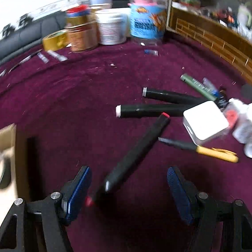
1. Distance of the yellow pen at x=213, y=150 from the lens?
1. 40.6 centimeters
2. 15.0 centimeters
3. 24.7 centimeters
2
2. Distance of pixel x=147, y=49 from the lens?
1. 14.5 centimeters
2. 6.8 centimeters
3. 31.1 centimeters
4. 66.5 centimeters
3
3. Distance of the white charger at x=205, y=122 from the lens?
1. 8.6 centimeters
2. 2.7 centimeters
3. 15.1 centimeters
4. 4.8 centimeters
3
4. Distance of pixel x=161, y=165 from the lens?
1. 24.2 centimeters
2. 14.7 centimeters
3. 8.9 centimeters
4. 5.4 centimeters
2
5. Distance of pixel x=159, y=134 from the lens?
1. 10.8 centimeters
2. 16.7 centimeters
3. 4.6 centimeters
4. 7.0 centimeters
2
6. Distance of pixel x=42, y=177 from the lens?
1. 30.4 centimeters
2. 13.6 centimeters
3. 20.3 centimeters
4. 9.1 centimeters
2
